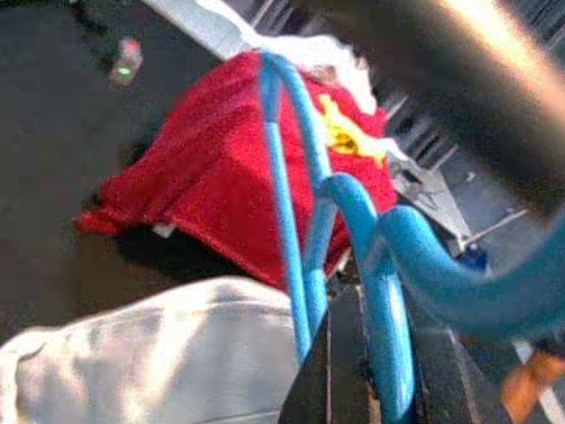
distance from camera to the point at (356, 202)? Reply in plain English.

It's 9.2 centimeters away.

distance from camera to the point at (417, 232)? Reply in plain English.

It's 6.7 centimeters away.

distance from camera to the point at (410, 412)? Reply in plain English.

It's 6.9 centimeters away.

